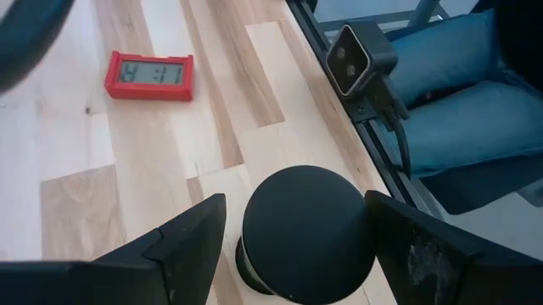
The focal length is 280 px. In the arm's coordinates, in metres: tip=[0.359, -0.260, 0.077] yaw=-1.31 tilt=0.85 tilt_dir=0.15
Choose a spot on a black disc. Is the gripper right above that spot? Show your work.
Black disc: at (307, 222)
Spot straight below the gripper: (298, 202)
Offset right in the picture: about 0.000 m
Offset up in the picture: about -0.010 m
Picture right, in the arm's axes = (cos(yaw), sin(yaw)) = (cos(-1.31), sin(-1.31)) = (0.258, -0.966)
Picture up, in the arm's axes = (-sin(yaw), cos(yaw)) = (0.966, 0.258)
Move = offset right * picture right + offset up * picture up = 0.000 * (0.258, -0.966) + (-0.010) * (0.966, 0.258) = (-0.010, -0.003) m
New position = tip + move = (0.359, -0.260) + (-0.010, -0.003) = (0.349, -0.263) m
Distance to move = sqrt((-0.010)^2 + (-0.003)^2) = 0.010 m
Lined up (within 0.02 m)? 0.010 < 0.02, so yes
